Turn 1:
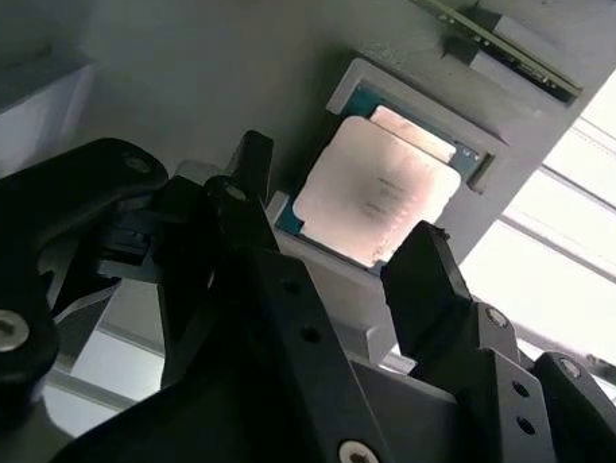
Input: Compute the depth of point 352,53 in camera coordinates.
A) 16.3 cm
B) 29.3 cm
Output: A
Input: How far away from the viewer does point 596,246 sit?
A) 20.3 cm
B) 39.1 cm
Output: A
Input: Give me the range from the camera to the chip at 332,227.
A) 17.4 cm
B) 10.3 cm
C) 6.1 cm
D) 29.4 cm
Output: A
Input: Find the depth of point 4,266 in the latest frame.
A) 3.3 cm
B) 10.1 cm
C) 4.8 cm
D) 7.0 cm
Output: D
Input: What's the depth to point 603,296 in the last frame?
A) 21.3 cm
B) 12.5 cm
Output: A
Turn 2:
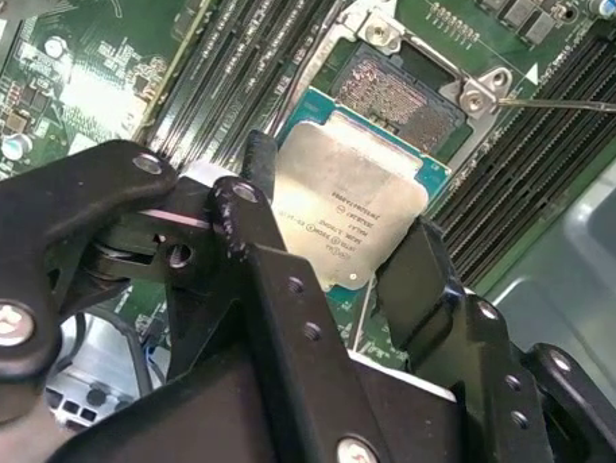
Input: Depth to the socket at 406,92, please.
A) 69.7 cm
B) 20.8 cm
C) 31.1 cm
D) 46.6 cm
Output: B
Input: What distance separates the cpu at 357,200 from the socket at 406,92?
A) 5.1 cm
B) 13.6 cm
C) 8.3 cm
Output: C
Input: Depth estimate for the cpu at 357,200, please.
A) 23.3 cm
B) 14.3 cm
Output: B
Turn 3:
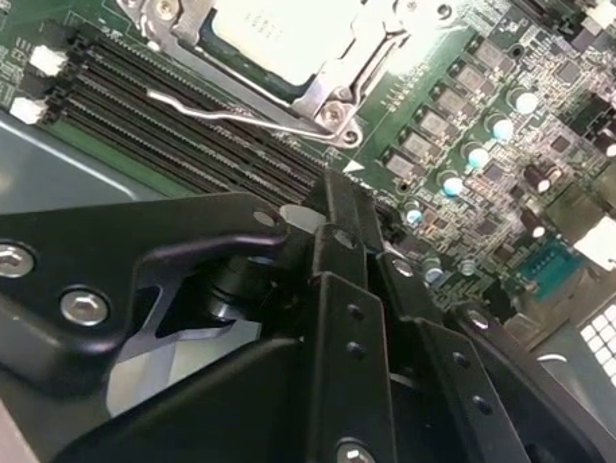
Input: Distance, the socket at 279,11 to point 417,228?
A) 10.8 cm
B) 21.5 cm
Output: A
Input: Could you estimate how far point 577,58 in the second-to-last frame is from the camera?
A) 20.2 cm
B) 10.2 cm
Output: A
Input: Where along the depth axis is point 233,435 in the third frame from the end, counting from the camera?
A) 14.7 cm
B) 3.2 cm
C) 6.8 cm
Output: C
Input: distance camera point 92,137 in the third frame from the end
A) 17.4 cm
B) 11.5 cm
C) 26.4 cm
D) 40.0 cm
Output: A
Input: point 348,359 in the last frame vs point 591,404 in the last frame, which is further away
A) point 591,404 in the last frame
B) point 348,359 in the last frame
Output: A
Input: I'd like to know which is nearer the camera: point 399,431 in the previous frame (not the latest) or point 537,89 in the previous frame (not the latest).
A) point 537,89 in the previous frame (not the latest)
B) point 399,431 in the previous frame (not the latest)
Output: B
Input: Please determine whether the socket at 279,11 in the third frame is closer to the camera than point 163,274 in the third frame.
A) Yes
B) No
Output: B
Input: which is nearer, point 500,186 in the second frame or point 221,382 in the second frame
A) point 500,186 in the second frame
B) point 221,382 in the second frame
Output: B
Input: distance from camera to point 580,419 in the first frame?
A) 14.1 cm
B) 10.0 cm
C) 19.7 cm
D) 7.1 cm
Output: B
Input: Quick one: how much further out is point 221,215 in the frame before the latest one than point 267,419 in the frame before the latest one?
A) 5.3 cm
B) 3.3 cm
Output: B
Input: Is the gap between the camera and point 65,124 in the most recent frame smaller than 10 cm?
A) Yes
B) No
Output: B
